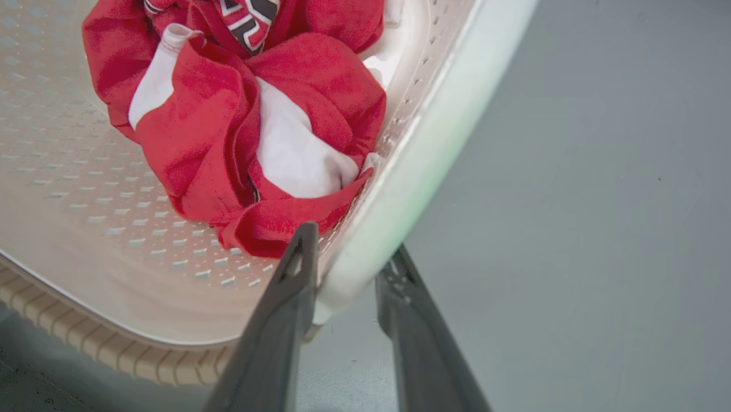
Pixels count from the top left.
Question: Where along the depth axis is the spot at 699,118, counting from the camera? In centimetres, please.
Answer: roughly 39.1 centimetres

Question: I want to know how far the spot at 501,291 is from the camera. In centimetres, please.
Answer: roughly 38.9 centimetres

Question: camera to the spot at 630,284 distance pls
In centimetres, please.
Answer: roughly 39.3 centimetres

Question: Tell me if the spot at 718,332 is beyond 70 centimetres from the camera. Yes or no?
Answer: no

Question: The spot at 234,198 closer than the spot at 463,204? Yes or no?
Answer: yes

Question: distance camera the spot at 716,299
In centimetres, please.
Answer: roughly 39.4 centimetres

